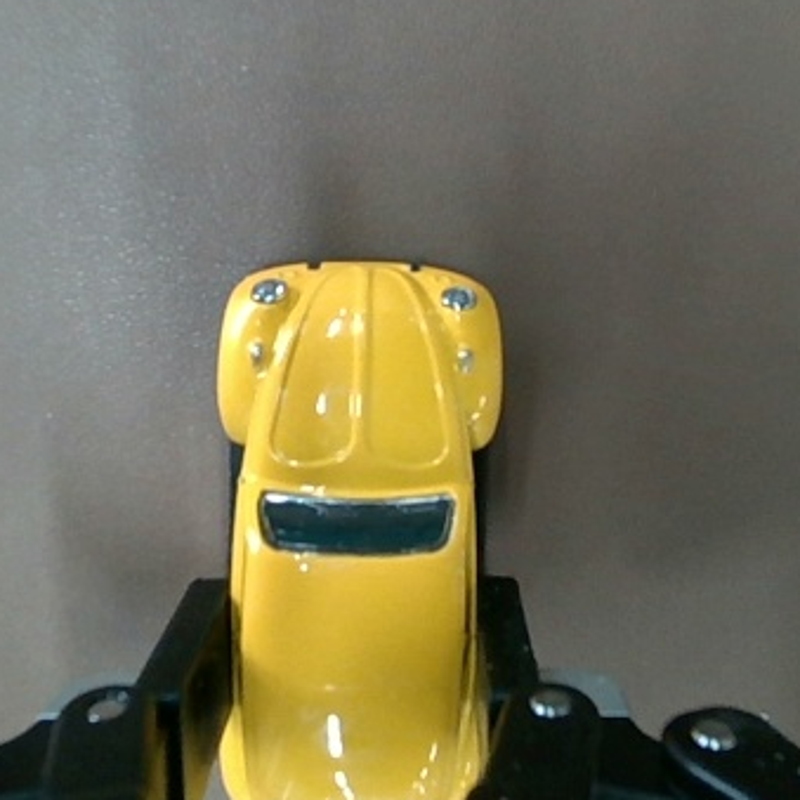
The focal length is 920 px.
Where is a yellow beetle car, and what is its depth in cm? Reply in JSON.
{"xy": [357, 532], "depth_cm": 13.7}
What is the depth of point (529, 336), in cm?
16.7
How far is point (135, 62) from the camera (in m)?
0.16
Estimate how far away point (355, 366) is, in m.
0.14
